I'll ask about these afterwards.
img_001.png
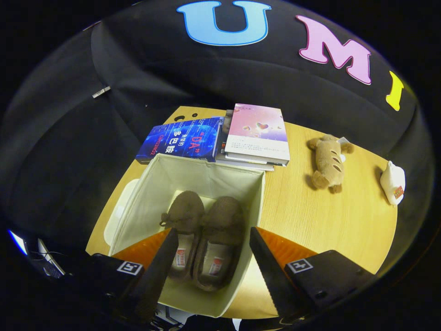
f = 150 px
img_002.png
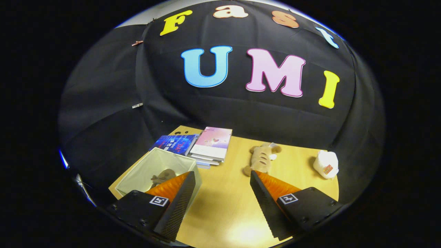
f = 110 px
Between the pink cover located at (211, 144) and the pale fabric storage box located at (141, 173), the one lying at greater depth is the pink cover.
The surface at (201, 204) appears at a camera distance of 33.4 cm.
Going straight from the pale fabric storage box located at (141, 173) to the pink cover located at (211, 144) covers 35.1 cm.
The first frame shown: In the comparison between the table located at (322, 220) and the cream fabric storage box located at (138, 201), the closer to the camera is the cream fabric storage box.
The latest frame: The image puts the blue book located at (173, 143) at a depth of 58.4 cm.
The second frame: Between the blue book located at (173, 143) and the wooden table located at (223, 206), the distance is 45.2 cm.
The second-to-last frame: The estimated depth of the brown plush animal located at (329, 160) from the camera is 35.8 cm.
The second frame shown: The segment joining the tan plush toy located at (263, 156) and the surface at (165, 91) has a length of 85.5 cm.
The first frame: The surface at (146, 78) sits 56.2 cm from the camera.
